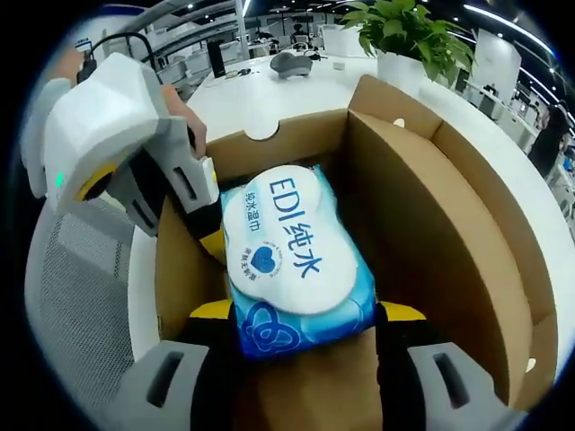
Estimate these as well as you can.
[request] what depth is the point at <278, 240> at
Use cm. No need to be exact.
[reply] 11
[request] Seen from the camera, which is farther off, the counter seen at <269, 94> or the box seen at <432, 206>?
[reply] counter
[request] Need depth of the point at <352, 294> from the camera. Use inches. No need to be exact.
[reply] 4
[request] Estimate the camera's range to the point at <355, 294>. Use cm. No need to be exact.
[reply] 9
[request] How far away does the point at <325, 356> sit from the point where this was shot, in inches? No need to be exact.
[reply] 5
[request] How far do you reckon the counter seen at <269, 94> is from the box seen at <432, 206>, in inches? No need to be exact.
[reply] 18
